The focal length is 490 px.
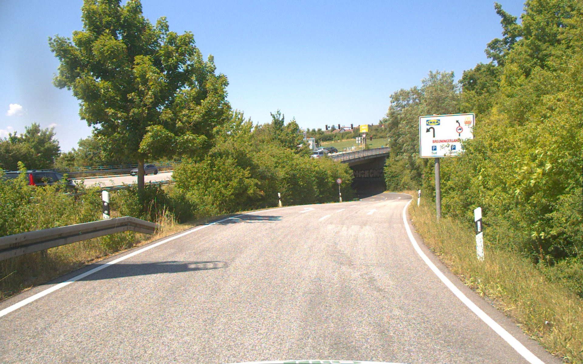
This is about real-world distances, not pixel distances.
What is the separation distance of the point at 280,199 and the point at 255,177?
2.27 meters

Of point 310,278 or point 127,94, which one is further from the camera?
point 127,94

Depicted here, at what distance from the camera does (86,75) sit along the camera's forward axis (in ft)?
48.0

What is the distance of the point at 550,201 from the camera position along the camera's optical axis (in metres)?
7.84

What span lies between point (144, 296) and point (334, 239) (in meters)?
6.78

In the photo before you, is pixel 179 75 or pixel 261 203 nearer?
pixel 179 75

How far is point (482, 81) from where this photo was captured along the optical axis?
2608 centimetres

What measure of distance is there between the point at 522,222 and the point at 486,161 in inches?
178

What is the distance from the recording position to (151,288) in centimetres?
664

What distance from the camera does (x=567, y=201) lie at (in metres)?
7.33

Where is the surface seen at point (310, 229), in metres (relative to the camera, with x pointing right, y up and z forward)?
(0.42, -1.43, 14.66)

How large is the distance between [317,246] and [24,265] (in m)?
5.80

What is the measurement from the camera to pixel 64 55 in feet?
52.9

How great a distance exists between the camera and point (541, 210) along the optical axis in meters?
9.02

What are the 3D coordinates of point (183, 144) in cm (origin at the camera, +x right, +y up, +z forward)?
(-347, 101, 1511)

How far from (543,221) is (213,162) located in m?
19.9

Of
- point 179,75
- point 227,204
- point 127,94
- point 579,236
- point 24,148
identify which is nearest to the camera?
point 579,236

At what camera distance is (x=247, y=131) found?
35.7 meters

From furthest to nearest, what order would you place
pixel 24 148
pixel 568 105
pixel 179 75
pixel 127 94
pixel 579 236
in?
pixel 24 148 → pixel 179 75 → pixel 127 94 → pixel 568 105 → pixel 579 236

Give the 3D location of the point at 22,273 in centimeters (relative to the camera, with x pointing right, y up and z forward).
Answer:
(-401, -133, 720)

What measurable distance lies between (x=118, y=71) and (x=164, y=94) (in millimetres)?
1616

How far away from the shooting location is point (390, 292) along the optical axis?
266 inches

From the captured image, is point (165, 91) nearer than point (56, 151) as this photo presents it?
Yes
